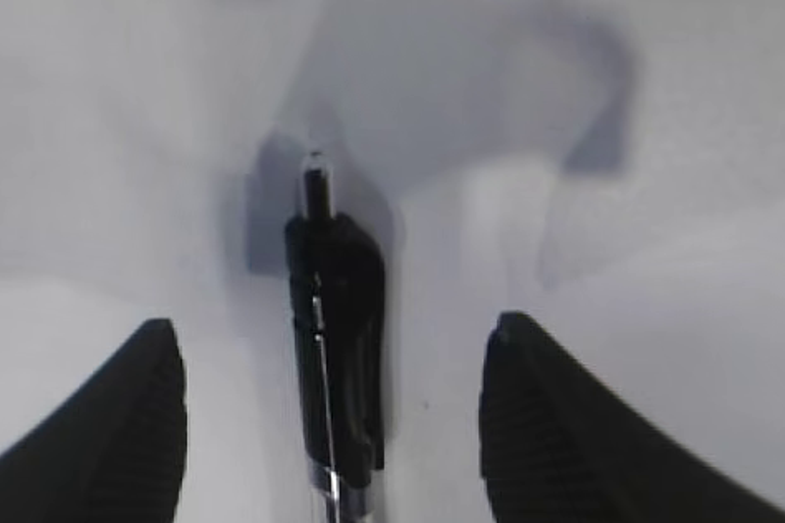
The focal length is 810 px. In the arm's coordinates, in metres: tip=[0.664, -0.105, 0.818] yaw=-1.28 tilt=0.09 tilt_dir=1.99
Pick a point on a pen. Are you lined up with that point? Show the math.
Pen: pixel (337, 270)
Spot straight below the gripper: (331, 299)
Offset right in the picture ≈ 0.001 m
Offset up in the picture ≈ 0.004 m
Picture right, in the arm's axes = (cos(yaw), sin(yaw)) = (cos(-1.28), sin(-1.28)) = (0.287, -0.958)
Picture up, in the arm's axes = (-sin(yaw), cos(yaw)) = (0.958, 0.287)
Move = offset right * picture right + offset up * picture up = 0.001 * (0.287, -0.958) + 0.004 * (0.958, 0.287) = (0.004, 0.000) m
New position = tip + move = (0.664, -0.105) + (0.004, 0.000) = (0.668, -0.105) m
Length of the move = sqrt(0.004^2 + 0.000^2) = 0.004 m
Lined up (within 0.02 m)? 0.004 < 0.02, so yes
